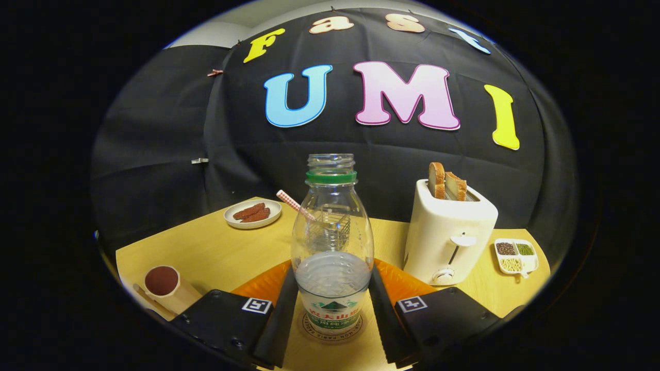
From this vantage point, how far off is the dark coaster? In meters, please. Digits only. Not in the image
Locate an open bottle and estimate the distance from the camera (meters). (332, 247), 0.096 m
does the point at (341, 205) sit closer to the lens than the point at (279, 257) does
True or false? True
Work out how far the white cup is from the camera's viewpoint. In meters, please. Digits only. Not in view
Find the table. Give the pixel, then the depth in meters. (216, 253), 0.299 m
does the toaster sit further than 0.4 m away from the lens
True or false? False
